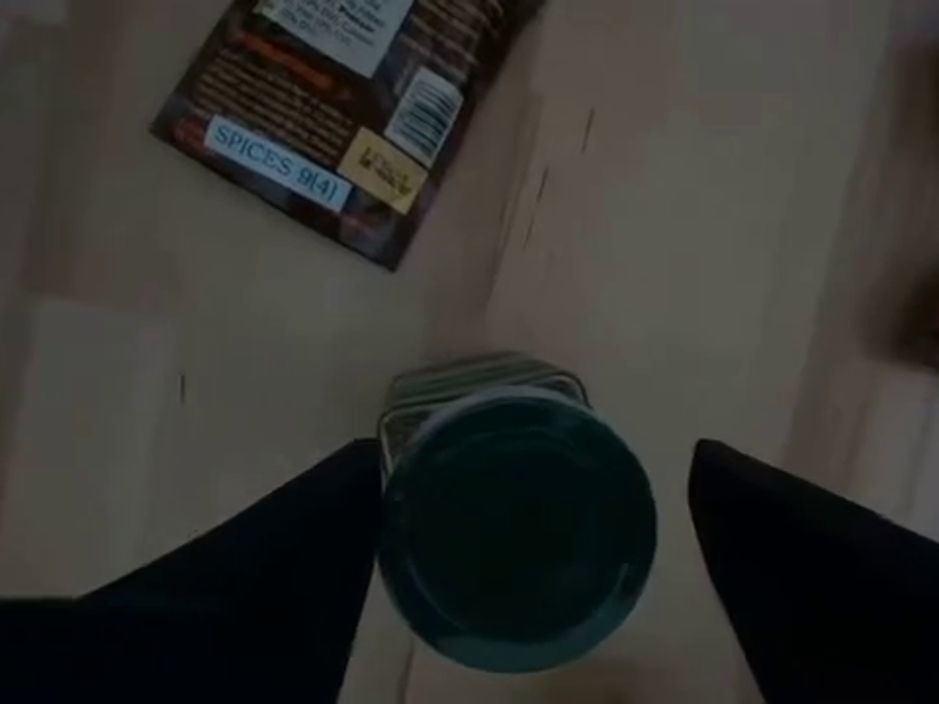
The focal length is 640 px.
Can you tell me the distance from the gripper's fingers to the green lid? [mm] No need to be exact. 13 millimetres
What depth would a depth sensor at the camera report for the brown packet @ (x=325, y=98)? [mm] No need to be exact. 183 millimetres
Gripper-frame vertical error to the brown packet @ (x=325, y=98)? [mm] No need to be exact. 61 millimetres up
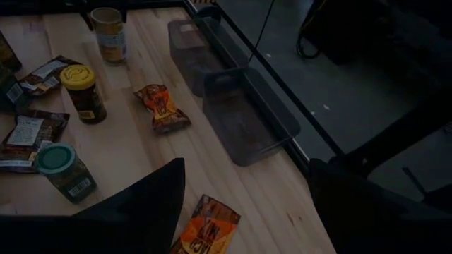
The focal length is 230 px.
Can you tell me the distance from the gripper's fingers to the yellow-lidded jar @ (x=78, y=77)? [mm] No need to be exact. 373 millimetres
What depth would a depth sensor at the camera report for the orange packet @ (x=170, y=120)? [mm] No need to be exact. 467 millimetres
